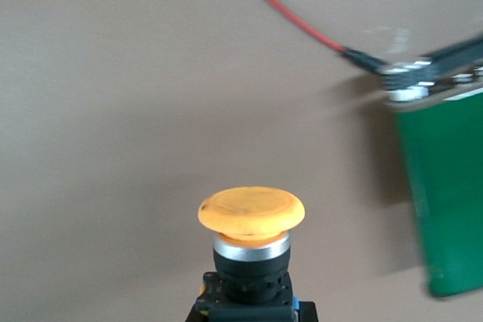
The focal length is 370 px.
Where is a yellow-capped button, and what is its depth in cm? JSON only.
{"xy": [250, 215], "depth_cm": 12.6}
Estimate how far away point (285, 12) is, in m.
0.262
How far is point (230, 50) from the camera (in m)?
0.270
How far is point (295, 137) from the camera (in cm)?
29.8
